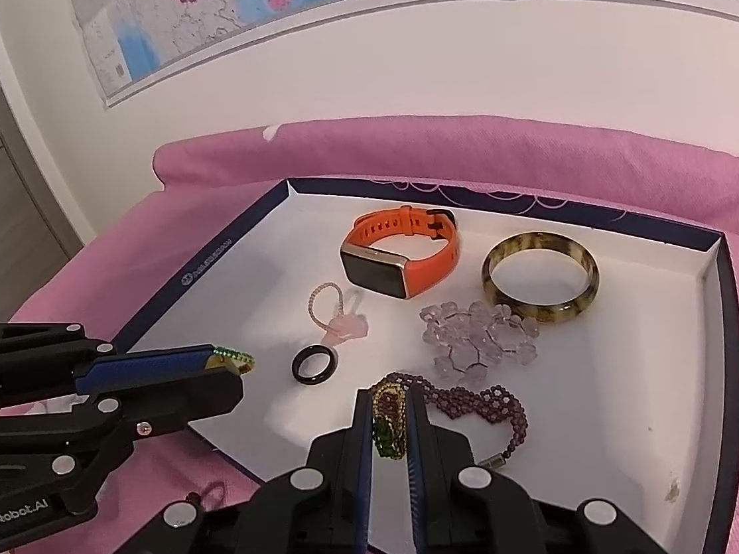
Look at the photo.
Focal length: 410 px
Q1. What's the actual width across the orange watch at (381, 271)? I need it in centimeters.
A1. Around 6.3 cm.

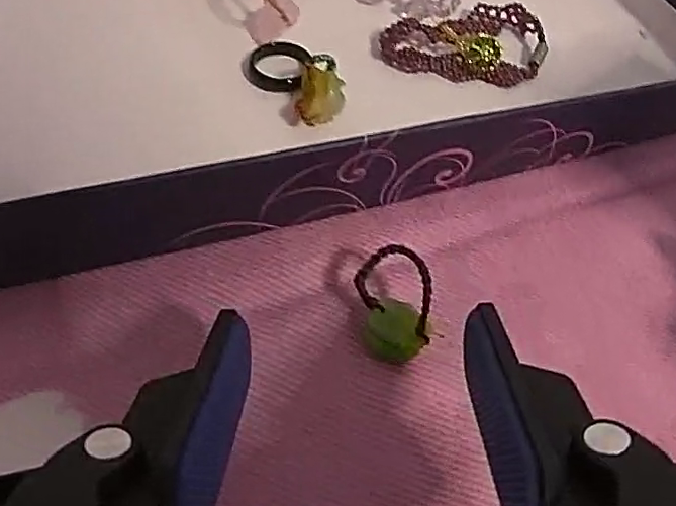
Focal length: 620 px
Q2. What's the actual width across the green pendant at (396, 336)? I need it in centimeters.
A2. Around 1.5 cm.

